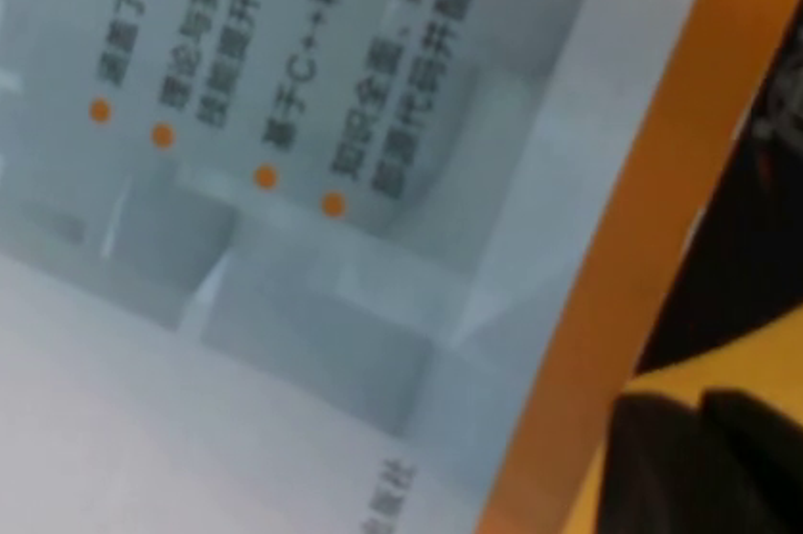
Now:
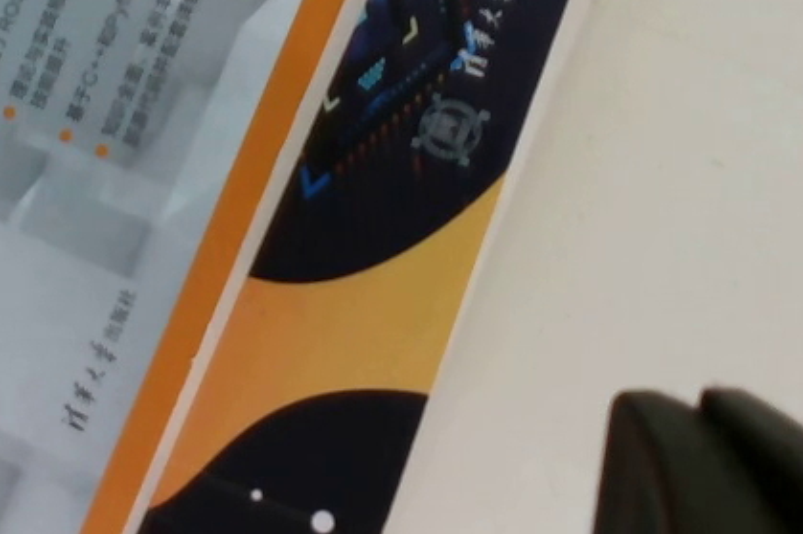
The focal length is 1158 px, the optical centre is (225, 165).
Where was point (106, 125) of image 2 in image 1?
[339, 157]
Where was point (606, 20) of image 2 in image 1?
out of view
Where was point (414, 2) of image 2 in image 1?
out of view
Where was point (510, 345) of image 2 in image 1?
out of view
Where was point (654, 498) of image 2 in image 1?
on the gripper
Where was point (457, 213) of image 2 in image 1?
out of view
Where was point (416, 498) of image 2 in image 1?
out of view
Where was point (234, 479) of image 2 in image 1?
out of view
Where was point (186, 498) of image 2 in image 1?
out of view
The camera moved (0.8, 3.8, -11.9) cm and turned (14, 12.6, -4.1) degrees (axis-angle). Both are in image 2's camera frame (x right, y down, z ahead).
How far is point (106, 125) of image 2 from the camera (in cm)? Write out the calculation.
In image 1: (339, 157)
Lens distortion: small
Corrected for the turn = (339, 157) rotated by (-14, -12.6, 4.1) degrees = (72, 446)
Disparity in y = 446 - 125 = 321 px
Pixels from centre = 446 - 165 = 281 px
Depth = (focal length * move down - pixels from centre * move ahead) / disparity = (1158 * 3.8 - 281 * (-11.9)) / 321 = (4400.4 - (-3343.9)) / 321 = 7744.3 / 321 = 24.1 cm
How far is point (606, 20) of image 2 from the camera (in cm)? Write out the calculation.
In image 1: out of view, so can't triangulate
Depth ≈ 30.3 cm
